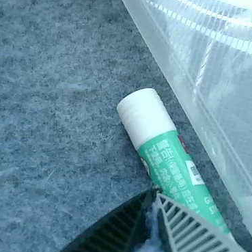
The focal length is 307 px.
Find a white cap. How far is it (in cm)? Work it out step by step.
Pixel: (146, 117)
Endpoints: (131, 93), (154, 136)
Apparent size = √((154 - 131)² + (136 - 93)²) = 49 px
Real size ≈ 2.2 cm
Depth = focal length · real size / apparent size = 307 · 2.2 / 49 = 13.8 cm
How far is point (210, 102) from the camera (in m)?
0.146
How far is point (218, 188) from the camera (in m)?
0.139
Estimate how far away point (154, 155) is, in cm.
12.9
